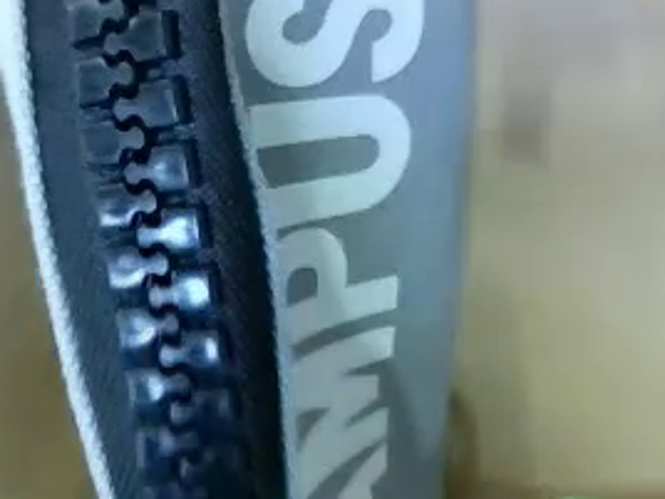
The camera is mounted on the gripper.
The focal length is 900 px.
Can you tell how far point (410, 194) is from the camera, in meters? 0.177m.
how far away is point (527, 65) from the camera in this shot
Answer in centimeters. 18.5cm.
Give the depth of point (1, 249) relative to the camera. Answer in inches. 6.7in.
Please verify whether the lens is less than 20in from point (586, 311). Yes.
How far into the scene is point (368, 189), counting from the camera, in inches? 6.6in.
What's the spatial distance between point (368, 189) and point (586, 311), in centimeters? 6.8cm.
